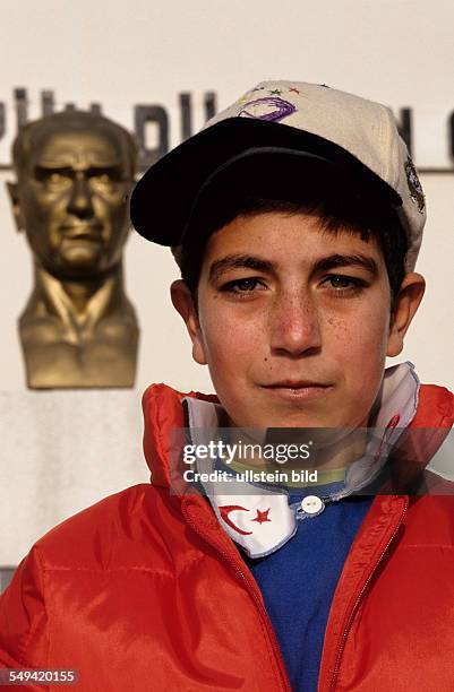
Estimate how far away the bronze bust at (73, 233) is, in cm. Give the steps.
Edges: (72, 110), (74, 390)
Actual span ≈ 33.5 cm
Span in the image = √((74 - 72)² + (390 - 110)²) = 280 px
Focal length ≈ 2460 px
Distance from the camera = focal length · actual span / span in the image = 2460 · 33.5 / 280 = 294.3 cm
